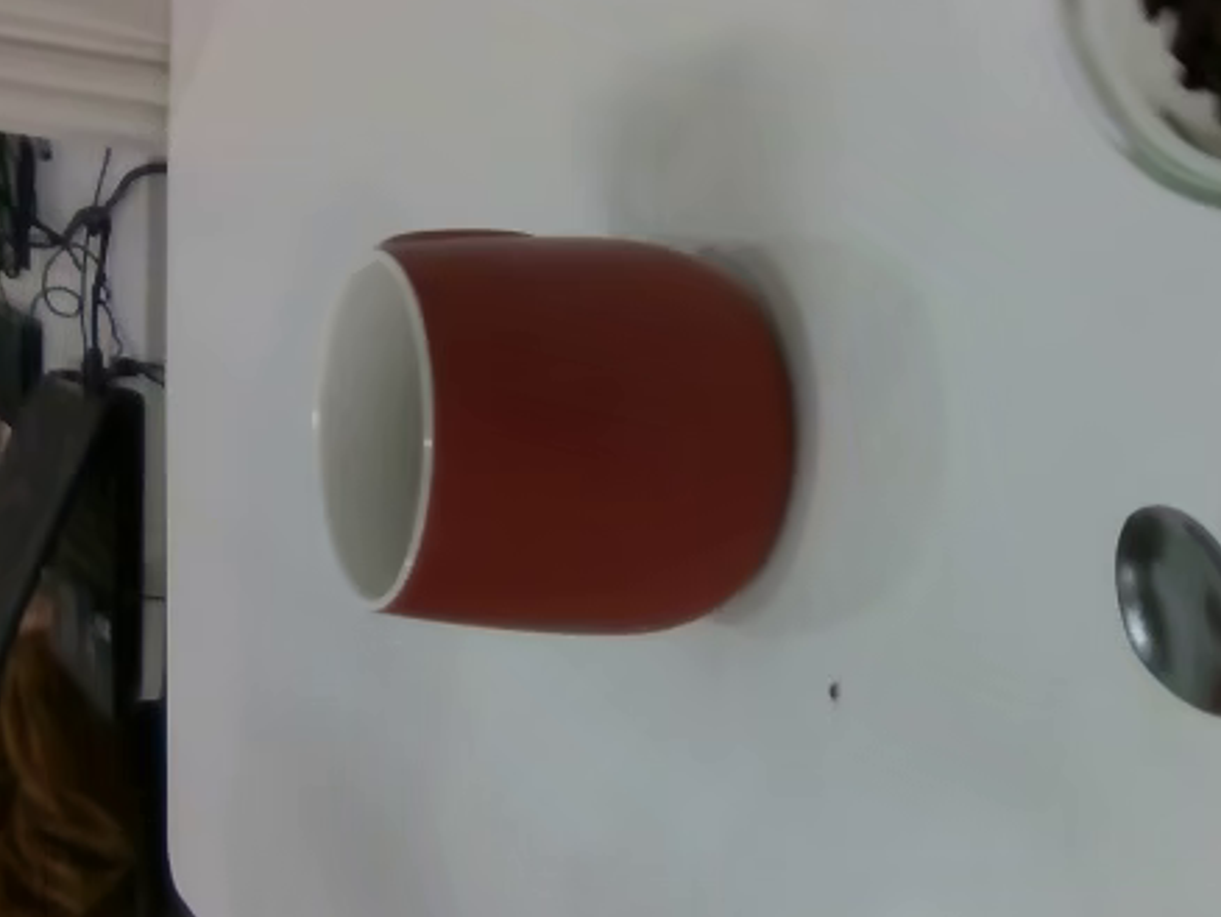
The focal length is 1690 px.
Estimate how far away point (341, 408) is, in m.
0.397
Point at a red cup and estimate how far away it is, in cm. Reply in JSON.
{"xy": [572, 438], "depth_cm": 35.4}
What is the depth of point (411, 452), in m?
0.392
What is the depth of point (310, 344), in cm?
70.4
